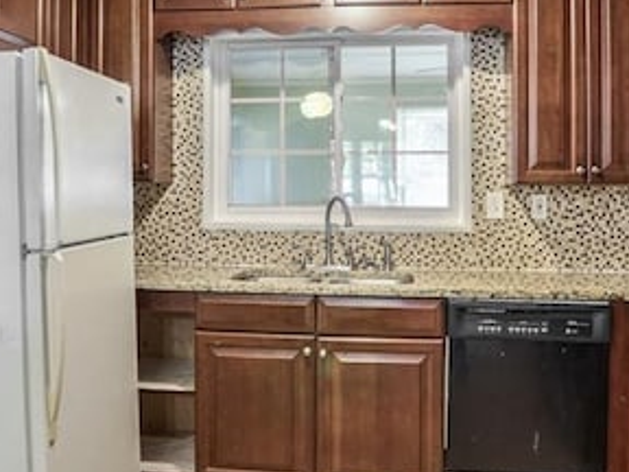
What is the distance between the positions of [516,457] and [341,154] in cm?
152

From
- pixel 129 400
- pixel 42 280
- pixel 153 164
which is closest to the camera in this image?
pixel 42 280

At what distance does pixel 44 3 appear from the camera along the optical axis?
2913 mm

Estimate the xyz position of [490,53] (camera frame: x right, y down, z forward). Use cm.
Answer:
(82, -85, 337)

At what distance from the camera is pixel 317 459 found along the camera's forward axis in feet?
9.82

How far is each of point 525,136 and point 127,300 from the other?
175cm

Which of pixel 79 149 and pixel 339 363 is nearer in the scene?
pixel 79 149

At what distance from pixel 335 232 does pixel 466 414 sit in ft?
3.42

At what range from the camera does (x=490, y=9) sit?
3.05 meters

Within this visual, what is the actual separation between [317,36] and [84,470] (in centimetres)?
213

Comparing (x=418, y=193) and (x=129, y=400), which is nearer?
(x=129, y=400)

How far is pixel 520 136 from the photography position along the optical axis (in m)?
3.14

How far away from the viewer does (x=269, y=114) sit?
3.58 meters

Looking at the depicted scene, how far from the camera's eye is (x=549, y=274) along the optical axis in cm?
336

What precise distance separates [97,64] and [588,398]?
96.8 inches

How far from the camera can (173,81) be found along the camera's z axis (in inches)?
140

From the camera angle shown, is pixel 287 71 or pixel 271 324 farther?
pixel 287 71

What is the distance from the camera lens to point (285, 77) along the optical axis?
3564mm

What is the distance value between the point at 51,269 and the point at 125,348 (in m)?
0.70

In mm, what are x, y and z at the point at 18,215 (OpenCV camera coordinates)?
(-805, -61, 2029)

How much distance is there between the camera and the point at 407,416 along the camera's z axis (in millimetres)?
2931

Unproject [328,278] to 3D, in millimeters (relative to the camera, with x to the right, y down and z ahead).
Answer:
(62, 177, 3281)

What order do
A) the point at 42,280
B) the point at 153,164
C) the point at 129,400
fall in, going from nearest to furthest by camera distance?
the point at 42,280 < the point at 129,400 < the point at 153,164
